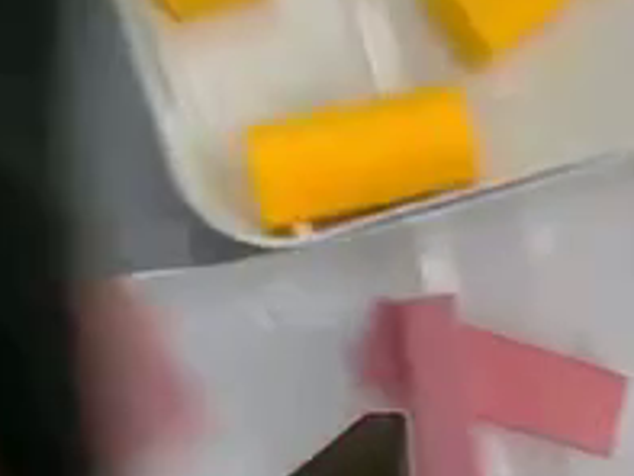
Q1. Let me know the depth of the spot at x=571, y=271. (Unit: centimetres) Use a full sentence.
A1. The spot at x=571, y=271 lies at roughly 31.3 centimetres from the camera.

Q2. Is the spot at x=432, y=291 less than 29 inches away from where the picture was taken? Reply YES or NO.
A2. YES

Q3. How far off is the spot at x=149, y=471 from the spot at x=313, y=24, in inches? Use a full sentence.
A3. Taking depth into account, the spot at x=313, y=24 and the spot at x=149, y=471 are 5.5 inches apart.

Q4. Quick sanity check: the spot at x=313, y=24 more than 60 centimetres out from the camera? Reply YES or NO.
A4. NO

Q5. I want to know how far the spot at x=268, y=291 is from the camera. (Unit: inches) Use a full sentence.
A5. The spot at x=268, y=291 is at a depth of 12.4 inches.

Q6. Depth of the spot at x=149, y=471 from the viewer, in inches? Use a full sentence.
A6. The range from the camera to the spot at x=149, y=471 is 12.1 inches.

